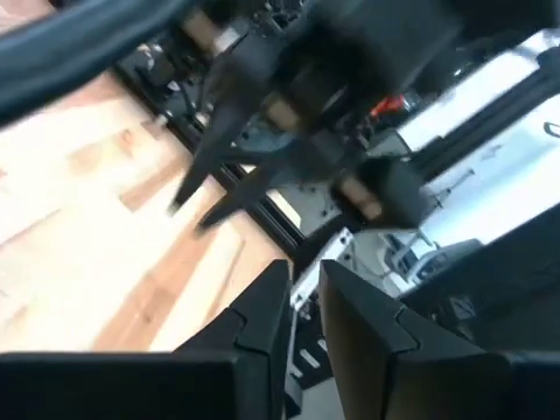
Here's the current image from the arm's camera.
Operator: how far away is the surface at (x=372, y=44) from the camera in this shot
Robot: 14.9 centimeters.
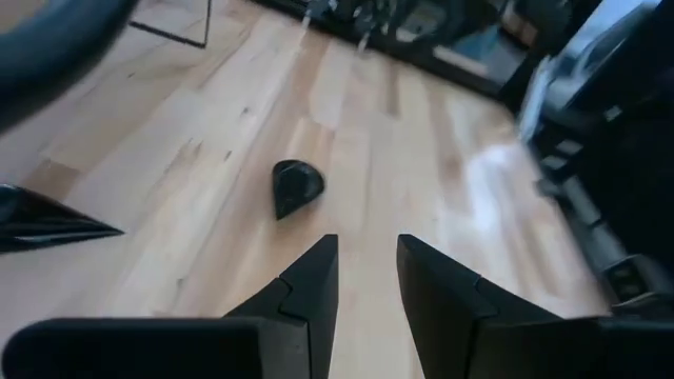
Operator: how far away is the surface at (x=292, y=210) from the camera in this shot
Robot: 29.1 centimeters.
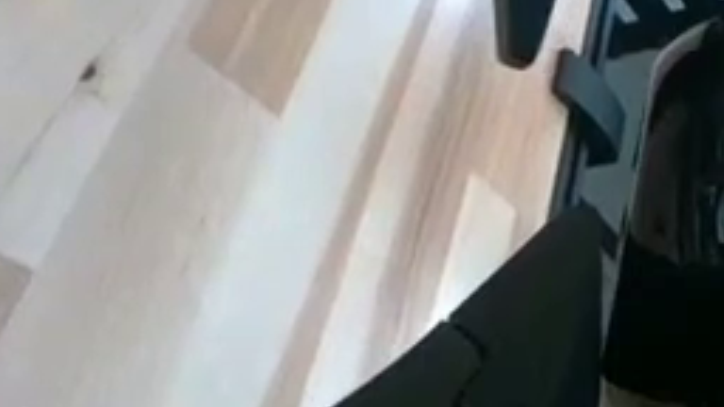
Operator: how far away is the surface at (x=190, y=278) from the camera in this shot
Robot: 26.8 centimeters.
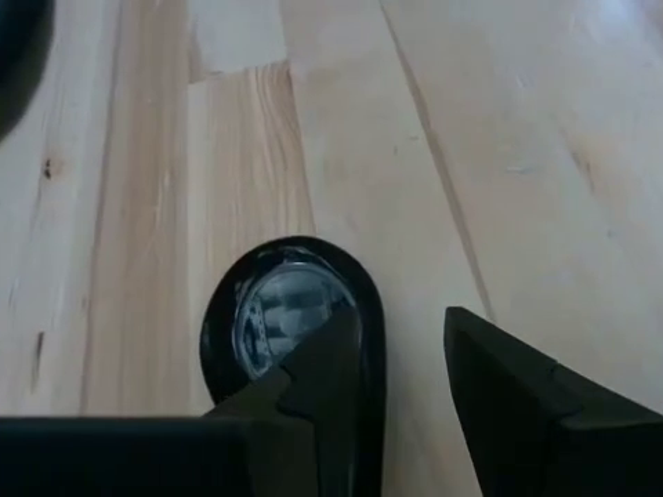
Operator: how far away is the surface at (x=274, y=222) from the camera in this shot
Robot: 15.3 centimeters.
